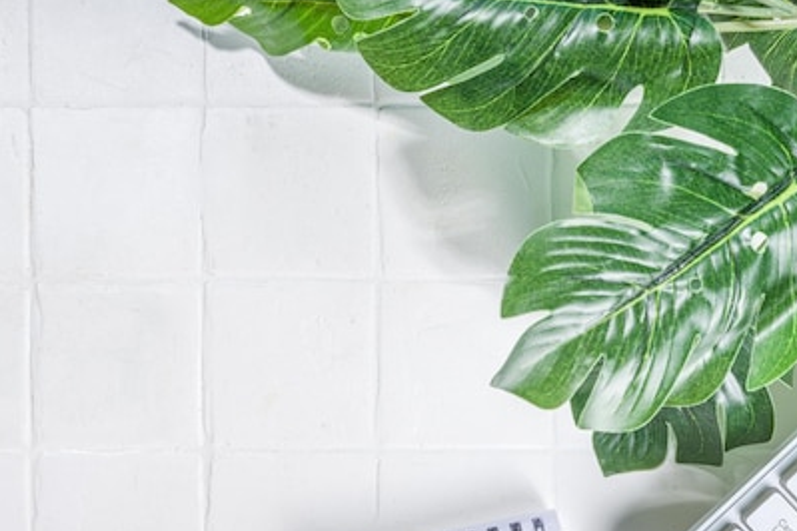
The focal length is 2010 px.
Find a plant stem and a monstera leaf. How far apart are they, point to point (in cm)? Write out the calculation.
Plant stem: at (764, 24), depth ≈ 71.6 cm
Monstera leaf: at (692, 428), depth ≈ 77.1 cm
Gap across the image ≈ 14.6 cm
Depth gap = 77.1 - 71.6 = 5.5 cm
Straight-line distance = sqrt(gap across the image^2 + depth gap^2) = sqrt(14.6^2 + 5.5^2) = 15.6 cm
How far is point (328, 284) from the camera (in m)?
0.809
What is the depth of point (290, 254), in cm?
80.9
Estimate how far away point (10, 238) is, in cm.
81.3
